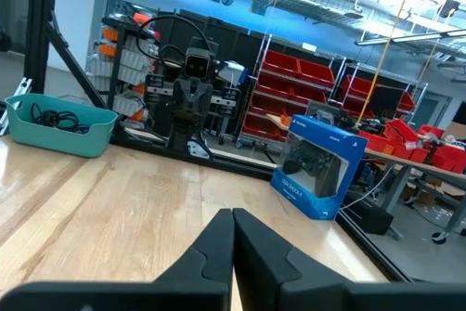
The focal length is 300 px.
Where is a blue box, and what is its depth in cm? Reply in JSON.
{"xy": [324, 149], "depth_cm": 58.8}
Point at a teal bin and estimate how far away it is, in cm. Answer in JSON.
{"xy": [86, 145], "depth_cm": 58.0}
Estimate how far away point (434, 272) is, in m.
2.25
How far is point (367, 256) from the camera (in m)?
0.51
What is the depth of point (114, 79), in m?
2.47
